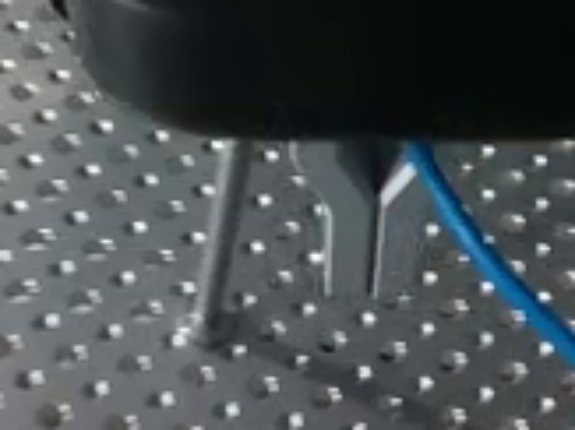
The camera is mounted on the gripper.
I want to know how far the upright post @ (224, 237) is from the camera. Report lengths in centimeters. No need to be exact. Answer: about 30 centimeters
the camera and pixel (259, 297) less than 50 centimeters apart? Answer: yes
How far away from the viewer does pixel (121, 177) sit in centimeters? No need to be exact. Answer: about 37 centimeters
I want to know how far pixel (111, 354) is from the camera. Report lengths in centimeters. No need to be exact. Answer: about 33 centimeters
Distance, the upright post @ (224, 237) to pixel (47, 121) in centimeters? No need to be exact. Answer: about 11 centimeters
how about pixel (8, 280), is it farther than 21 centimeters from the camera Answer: yes
